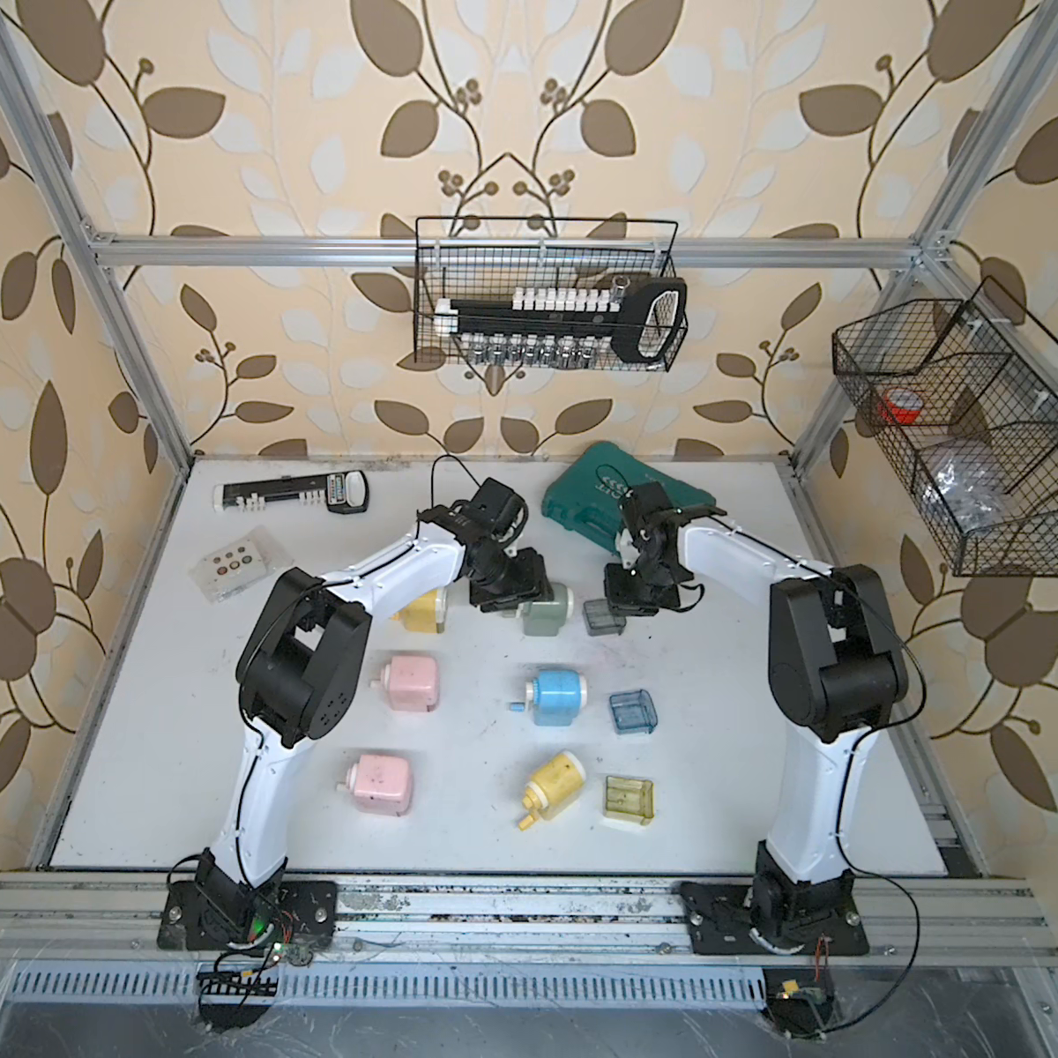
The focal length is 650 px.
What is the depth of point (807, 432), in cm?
119.6
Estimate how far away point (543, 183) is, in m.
0.877
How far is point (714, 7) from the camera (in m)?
0.730
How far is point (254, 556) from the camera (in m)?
1.048
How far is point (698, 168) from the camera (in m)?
0.861
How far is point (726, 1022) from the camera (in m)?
0.695
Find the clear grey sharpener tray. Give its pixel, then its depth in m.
(600, 623), 1.000 m
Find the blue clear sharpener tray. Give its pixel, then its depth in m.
(634, 712), 0.920 m
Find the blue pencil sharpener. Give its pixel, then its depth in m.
(553, 696), 0.850 m
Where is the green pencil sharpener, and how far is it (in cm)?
(542, 619), 95.6 cm
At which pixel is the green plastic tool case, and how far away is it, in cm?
(603, 488), 111.3 cm
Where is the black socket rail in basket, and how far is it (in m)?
(642, 319), 0.847 m
